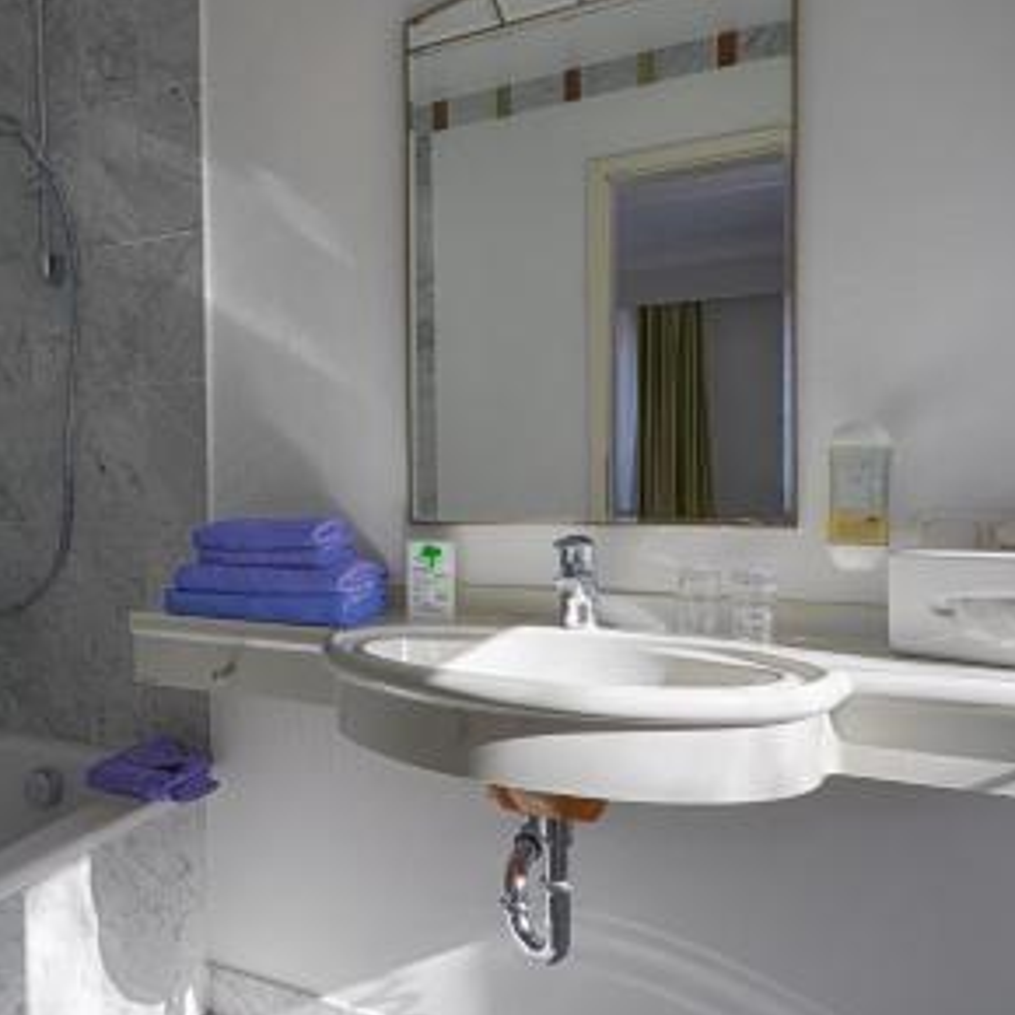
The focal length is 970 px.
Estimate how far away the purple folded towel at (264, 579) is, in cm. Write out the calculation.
Edges: (170, 579), (383, 576)
Actual span ≈ 35.0 cm
Span in the image = √((383 - 170)² + (579 - 576)²) = 213 px
Distance from the camera = focal length · actual span / span in the image = 970 · 35.0 / 213 = 159.4 cm
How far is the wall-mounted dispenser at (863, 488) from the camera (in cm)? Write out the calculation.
Edges: (861, 423), (857, 571)
Actual span ≈ 20.8 cm
Span in the image = √((861 - 857)² + (571 - 423)²) = 148 px
Distance from the camera = focal length · actual span / span in the image = 970 · 20.8 / 148 = 136.3 cm
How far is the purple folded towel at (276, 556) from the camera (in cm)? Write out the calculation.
Edges: (194, 560), (358, 556)
Actual span ≈ 27.0 cm
Span in the image = √((358 - 194)² + (560 - 556)²) = 164 px
Distance from the camera = focal length · actual span / span in the image = 970 · 27.0 / 164 = 159.7 cm
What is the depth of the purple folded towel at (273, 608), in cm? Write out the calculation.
Edges: (164, 607), (384, 610)
Actual span ≈ 36.1 cm
Span in the image = √((384 - 164)² + (610 - 607)²) = 220 px
Distance from the camera = focal length · actual span / span in the image = 970 · 36.1 / 220 = 159.2 cm
